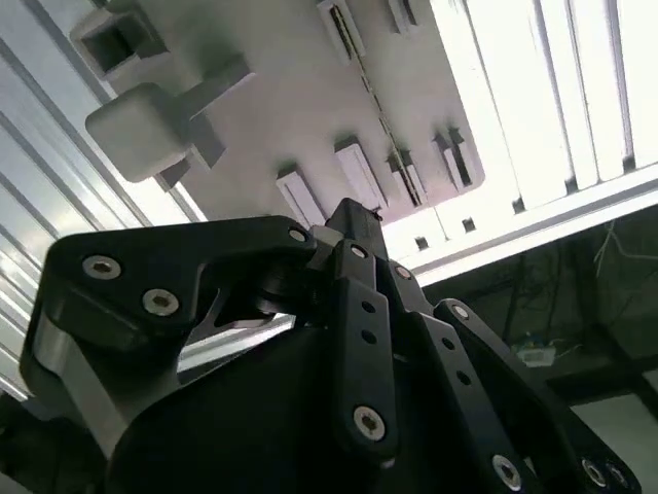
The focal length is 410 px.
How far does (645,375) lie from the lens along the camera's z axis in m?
1.453

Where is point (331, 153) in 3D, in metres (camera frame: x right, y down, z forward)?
(0.003, -0.064, 0.292)

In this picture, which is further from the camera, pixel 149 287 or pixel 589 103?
pixel 589 103

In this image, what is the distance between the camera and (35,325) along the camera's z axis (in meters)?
0.076

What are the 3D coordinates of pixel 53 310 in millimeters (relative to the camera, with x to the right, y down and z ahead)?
(-48, 12, 71)

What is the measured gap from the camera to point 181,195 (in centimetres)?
32.3

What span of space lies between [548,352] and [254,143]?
1.536 meters

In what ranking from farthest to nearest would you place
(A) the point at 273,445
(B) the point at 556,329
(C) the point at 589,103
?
(B) the point at 556,329 > (C) the point at 589,103 > (A) the point at 273,445

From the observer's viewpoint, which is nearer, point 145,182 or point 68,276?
point 68,276

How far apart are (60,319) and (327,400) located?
49mm

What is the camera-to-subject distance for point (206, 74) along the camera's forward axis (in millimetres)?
268

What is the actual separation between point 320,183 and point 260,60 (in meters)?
0.093

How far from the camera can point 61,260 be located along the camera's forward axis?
71 mm

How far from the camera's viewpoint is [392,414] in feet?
0.225

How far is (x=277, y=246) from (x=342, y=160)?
18.9 centimetres

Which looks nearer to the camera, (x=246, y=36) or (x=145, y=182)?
(x=246, y=36)

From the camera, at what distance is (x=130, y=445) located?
0.055 metres

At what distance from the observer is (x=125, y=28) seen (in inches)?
9.56

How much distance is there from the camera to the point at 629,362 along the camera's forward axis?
1462mm

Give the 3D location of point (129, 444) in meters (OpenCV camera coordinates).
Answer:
(-0.027, 0.027, 0.055)

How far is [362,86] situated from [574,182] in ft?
0.589

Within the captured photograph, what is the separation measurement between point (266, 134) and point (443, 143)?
12.3cm

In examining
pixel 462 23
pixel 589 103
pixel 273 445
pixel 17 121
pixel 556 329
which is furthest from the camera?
pixel 556 329
